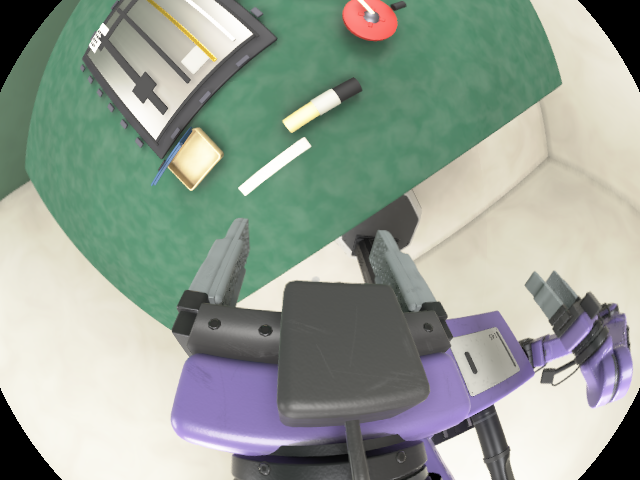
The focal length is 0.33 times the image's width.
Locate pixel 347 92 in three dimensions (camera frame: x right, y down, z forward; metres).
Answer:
(0.044, -0.236, 0.281)

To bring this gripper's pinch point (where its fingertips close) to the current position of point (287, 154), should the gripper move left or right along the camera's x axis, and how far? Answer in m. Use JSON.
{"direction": "left", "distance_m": 0.053}

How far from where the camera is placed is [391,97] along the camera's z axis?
30.7cm

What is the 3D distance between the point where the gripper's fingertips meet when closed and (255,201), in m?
0.29

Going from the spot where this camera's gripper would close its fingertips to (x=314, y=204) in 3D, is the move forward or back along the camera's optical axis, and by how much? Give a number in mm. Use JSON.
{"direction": "forward", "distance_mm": 260}

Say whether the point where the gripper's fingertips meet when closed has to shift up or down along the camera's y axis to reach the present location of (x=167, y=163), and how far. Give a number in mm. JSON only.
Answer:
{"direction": "up", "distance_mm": 119}

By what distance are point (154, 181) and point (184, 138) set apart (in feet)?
0.28

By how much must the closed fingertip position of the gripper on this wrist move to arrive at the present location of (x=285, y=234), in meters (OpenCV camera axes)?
(-0.069, -0.012, 0.294)

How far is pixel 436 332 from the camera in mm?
69

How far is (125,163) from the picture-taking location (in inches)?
12.51

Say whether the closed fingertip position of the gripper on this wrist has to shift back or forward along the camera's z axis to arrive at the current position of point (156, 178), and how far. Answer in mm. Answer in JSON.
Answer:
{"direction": "forward", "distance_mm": 105}

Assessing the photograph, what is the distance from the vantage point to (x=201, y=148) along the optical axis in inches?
13.07

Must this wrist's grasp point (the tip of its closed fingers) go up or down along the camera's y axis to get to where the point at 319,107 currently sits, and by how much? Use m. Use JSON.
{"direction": "up", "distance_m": 0.210}

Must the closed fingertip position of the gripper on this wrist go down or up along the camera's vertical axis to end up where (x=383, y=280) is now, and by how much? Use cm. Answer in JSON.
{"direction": "down", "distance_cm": 2.7}

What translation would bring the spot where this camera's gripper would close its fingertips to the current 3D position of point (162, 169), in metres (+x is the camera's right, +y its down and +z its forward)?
(-0.243, -0.111, 0.100)

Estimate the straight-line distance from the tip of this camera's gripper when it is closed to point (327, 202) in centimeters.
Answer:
27.0

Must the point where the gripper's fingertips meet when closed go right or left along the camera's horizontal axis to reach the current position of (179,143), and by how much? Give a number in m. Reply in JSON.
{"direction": "left", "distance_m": 0.200}

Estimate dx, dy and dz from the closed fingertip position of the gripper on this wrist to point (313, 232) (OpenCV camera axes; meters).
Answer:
(-0.008, -0.016, 0.295)
